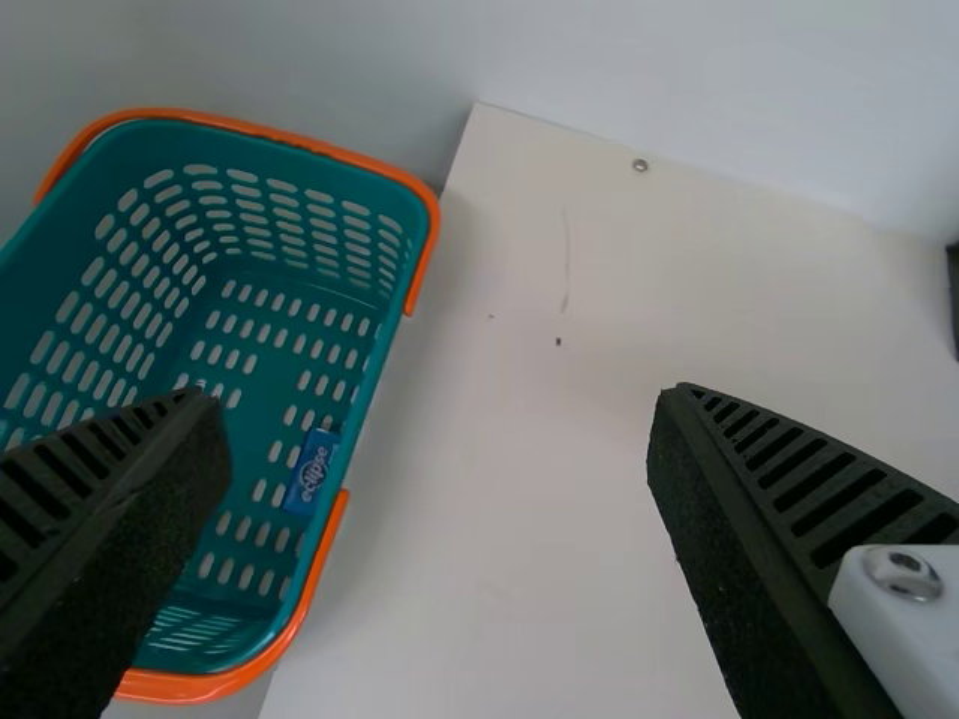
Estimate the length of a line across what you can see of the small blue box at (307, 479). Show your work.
Real span: about 7.4 cm
Edges: (295, 512), (325, 432)
Span in the image = sqrt((325 - 295)^2 + (512 - 432)^2) = 85 px
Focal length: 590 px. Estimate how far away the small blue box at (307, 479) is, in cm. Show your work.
Distance = focal length * real span / span in the image = 590 * 7.4 / 85 = 51.4 cm
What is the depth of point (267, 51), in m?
0.561
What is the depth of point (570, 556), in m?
0.413
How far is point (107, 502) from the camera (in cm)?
8.2
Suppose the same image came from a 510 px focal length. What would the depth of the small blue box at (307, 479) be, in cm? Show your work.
Distance = focal length * real span / span in the image = 510 * 7.4 / 85 = 44.4 cm
